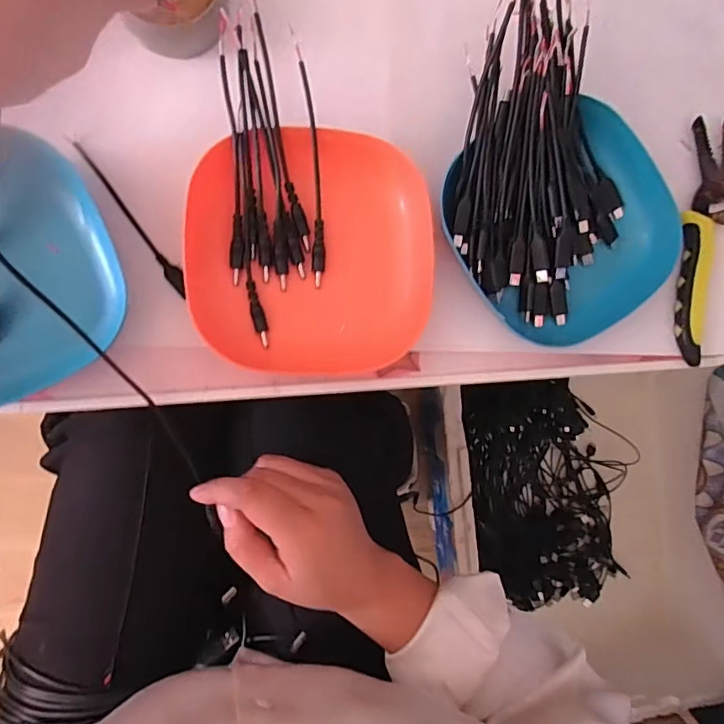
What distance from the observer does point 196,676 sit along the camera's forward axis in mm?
290

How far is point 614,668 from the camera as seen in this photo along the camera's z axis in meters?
0.78

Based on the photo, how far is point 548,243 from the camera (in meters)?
0.33

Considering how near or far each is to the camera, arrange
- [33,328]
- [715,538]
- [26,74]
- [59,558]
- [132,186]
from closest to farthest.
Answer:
[26,74], [33,328], [132,186], [59,558], [715,538]

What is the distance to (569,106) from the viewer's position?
0.31 meters

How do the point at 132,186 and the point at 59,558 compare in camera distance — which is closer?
the point at 132,186

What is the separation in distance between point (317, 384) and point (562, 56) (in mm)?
241

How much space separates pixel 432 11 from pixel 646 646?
2.922ft

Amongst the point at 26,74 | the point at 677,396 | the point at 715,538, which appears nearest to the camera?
the point at 26,74

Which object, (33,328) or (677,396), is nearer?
(33,328)

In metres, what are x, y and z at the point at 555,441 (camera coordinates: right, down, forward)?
(0.309, 0.127, 0.807)

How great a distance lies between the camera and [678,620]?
30.04 inches

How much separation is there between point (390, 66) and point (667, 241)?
209 millimetres

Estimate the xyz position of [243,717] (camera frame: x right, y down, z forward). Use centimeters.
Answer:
(-6.1, 18.4, 26.1)

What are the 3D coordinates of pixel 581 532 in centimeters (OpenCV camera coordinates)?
(36.6, 28.5, 83.4)

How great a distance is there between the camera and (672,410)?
81.6 centimetres

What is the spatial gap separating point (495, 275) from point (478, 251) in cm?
2.5

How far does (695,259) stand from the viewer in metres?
0.35

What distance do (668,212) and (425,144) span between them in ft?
0.53

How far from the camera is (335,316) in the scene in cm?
32.8

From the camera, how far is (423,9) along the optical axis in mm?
347

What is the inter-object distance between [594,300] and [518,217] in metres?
0.07

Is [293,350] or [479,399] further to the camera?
[479,399]
